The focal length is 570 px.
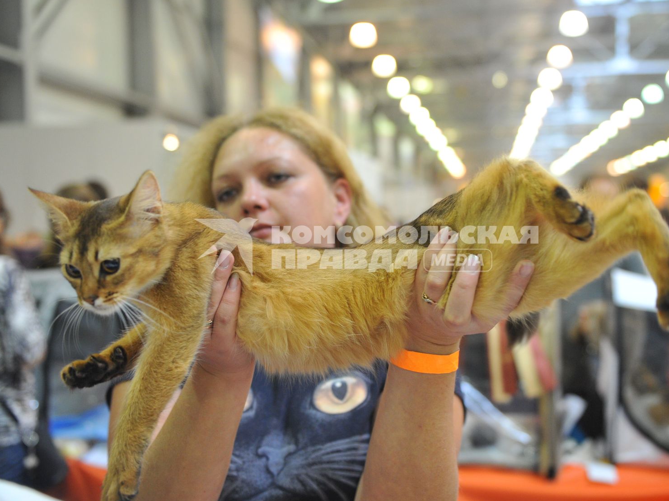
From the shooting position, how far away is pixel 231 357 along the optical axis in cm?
124

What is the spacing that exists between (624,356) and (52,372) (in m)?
2.92

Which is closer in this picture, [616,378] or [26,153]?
[616,378]

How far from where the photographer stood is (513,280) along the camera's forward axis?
1232mm

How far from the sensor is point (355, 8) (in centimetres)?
1212

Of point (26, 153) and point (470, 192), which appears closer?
point (470, 192)

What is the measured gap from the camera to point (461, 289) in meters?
1.17

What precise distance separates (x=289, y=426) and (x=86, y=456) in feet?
6.51

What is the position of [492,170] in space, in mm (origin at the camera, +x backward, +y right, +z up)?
(-1281, 361, 183)

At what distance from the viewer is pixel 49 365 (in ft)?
9.89

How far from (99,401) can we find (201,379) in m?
2.21

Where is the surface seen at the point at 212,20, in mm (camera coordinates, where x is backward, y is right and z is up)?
(-10257, -2164, 4117)

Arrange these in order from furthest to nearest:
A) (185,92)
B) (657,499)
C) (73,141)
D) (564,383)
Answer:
(185,92), (73,141), (564,383), (657,499)

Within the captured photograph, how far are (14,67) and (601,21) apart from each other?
12662 millimetres

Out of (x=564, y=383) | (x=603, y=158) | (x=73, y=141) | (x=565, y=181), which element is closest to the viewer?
(x=565, y=181)

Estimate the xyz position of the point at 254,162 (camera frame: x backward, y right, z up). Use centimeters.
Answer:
(-154, -21, 24)

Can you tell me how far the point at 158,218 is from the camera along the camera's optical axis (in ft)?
3.94

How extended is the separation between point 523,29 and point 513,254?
13896mm

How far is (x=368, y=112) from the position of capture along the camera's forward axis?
1920 centimetres

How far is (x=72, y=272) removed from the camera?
117 cm

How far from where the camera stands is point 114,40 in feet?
27.6

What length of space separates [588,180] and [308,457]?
2875 mm
